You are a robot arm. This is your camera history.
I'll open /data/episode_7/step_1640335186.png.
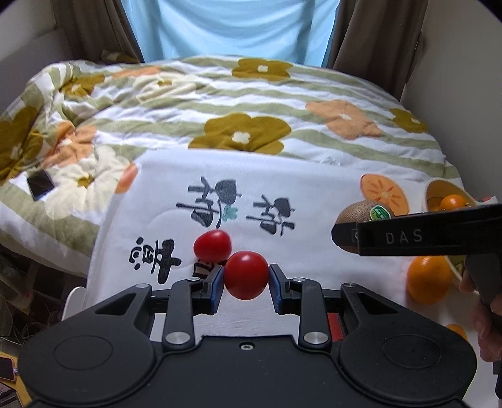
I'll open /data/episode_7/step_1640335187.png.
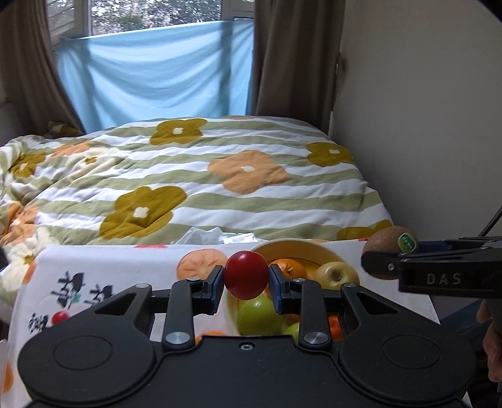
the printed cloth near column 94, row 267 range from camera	32.6 centimetres
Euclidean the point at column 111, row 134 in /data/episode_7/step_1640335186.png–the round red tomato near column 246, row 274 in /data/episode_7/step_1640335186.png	73.9 centimetres
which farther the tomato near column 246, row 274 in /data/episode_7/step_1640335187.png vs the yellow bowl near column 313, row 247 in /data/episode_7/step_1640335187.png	the yellow bowl
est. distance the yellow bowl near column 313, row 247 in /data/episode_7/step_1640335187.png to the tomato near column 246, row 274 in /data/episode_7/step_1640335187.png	23.4 centimetres
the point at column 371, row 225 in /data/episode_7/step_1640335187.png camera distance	65.6 centimetres
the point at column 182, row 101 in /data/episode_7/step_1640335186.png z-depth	73.6 centimetres
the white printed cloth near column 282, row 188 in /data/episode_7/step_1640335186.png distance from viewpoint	27.8 centimetres
